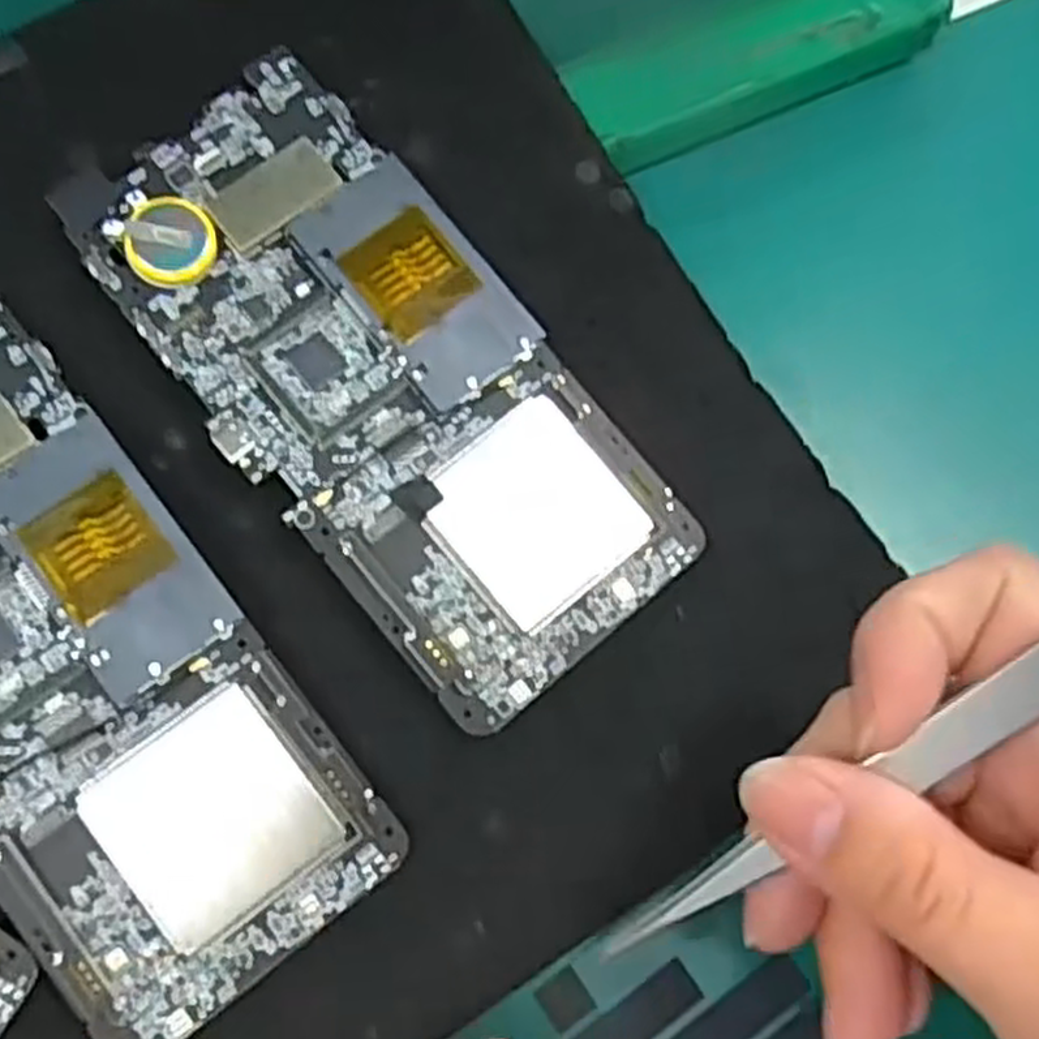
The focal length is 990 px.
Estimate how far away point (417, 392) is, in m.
0.224
